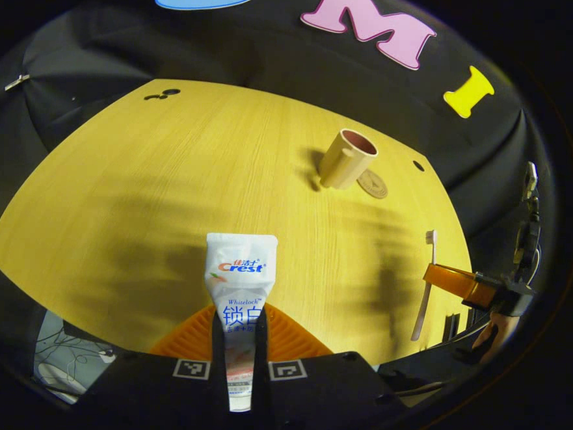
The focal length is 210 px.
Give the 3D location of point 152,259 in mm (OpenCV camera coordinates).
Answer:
(-157, 61, 205)

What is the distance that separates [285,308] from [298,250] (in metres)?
0.09

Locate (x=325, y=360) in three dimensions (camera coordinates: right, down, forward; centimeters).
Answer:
(2.2, 7.1, 7.0)

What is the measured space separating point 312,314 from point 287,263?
0.283 feet

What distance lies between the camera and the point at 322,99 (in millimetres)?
566

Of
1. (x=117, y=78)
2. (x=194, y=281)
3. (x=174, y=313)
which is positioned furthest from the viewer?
(x=117, y=78)

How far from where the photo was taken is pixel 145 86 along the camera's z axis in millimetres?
421

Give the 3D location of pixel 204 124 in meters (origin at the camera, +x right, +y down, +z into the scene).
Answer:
(-0.164, -0.221, 0.379)

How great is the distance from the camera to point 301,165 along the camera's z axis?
0.40 meters

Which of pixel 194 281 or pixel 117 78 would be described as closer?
pixel 194 281

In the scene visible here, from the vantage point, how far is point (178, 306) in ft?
0.62

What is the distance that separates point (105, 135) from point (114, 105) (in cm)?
17.7

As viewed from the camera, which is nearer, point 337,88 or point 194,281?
point 194,281

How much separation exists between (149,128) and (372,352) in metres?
0.61

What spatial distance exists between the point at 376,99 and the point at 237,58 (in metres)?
0.44

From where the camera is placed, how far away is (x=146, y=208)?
0.777 feet

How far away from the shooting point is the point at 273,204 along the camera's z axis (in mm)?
317

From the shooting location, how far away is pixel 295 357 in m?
0.08

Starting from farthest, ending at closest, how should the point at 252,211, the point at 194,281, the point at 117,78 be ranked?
1. the point at 117,78
2. the point at 252,211
3. the point at 194,281

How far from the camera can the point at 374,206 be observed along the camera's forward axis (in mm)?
404

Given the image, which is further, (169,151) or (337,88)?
(337,88)

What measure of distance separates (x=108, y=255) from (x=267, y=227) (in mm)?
220

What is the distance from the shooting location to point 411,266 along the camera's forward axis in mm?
352
